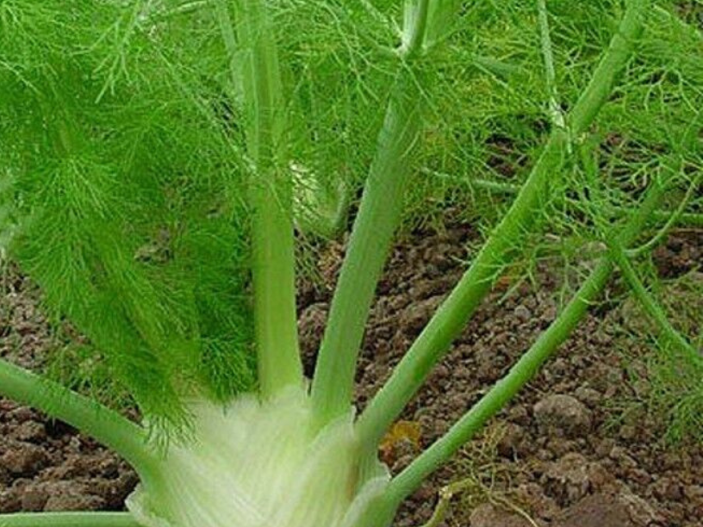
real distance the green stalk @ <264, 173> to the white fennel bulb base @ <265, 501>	13.7 centimetres
